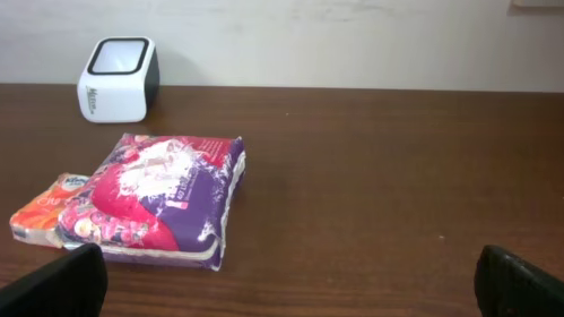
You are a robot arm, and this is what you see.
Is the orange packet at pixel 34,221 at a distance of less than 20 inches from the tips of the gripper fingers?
Yes.
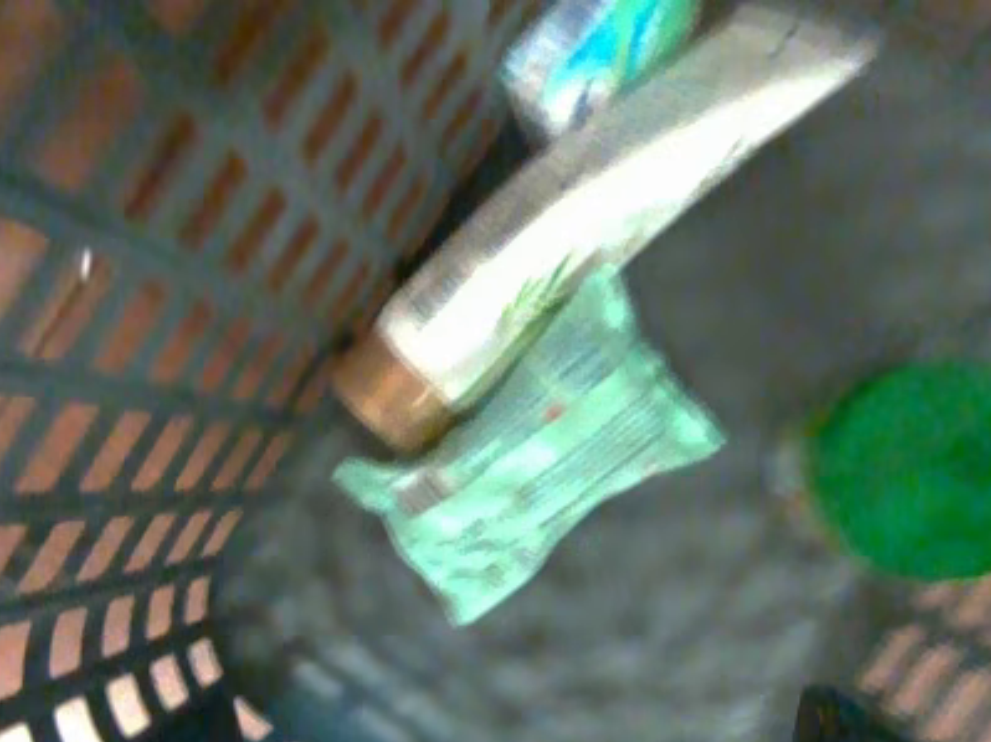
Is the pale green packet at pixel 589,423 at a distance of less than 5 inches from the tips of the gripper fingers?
No.
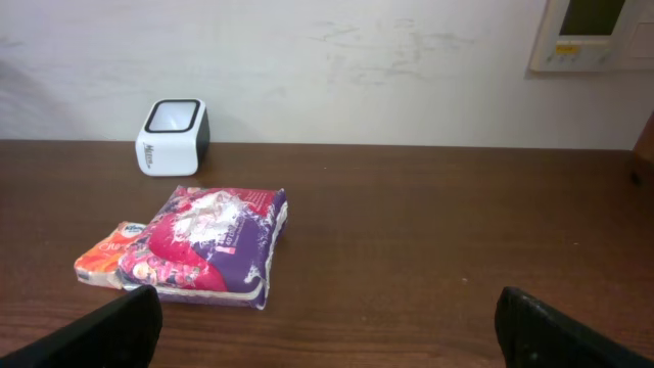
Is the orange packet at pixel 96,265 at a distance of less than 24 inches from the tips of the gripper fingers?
Yes.
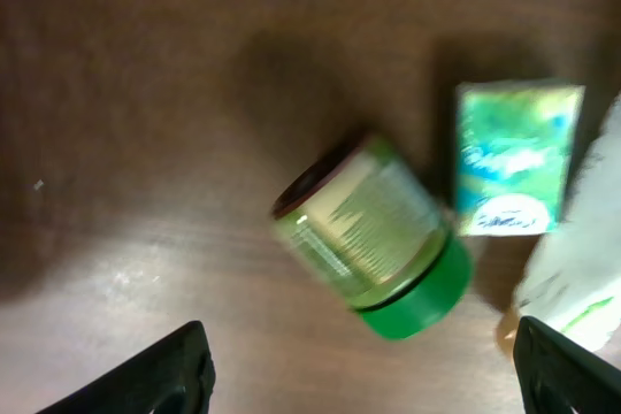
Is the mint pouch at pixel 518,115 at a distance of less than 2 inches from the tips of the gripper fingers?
No.
